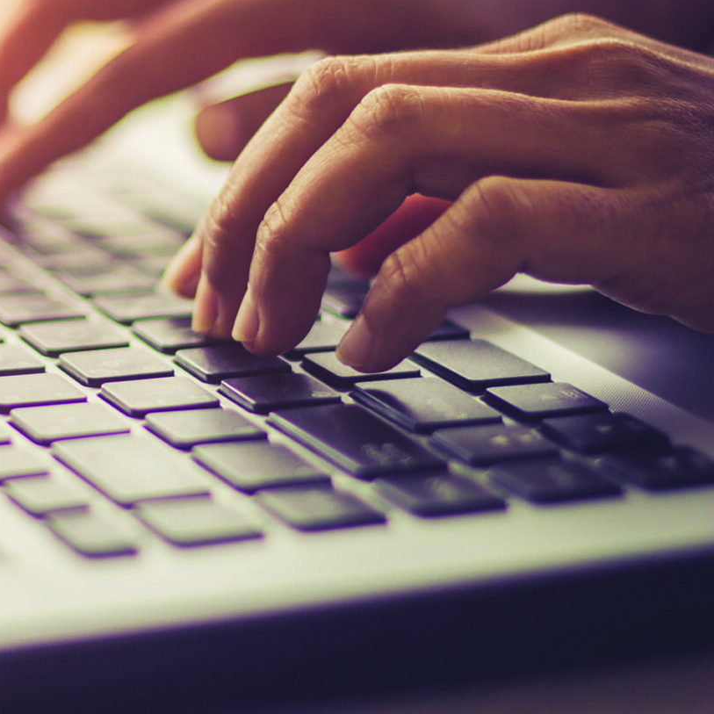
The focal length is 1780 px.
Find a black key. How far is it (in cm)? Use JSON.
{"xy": [355, 440], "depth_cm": 26.8}
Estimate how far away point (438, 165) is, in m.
0.30
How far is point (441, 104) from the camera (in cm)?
29.9
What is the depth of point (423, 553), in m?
0.24
